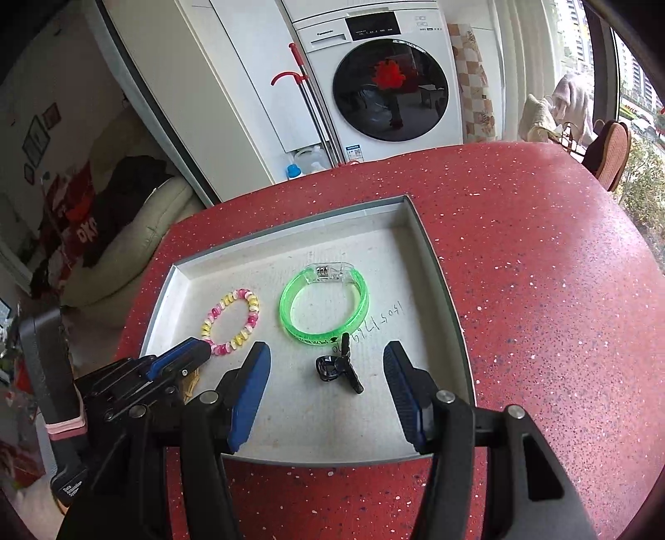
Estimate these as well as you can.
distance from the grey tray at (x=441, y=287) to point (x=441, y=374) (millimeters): 61
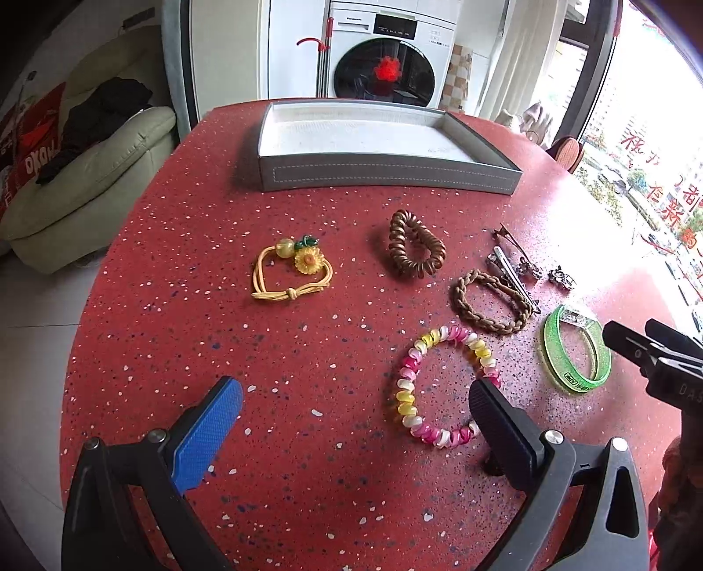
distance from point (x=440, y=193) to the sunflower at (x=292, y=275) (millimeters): 178
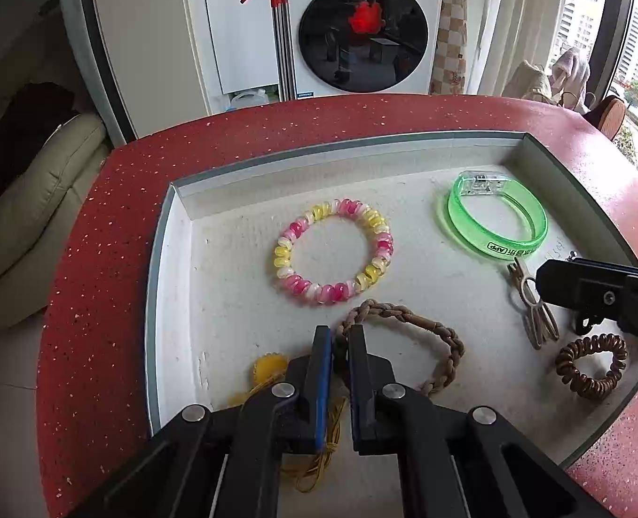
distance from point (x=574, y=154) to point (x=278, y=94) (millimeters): 1083
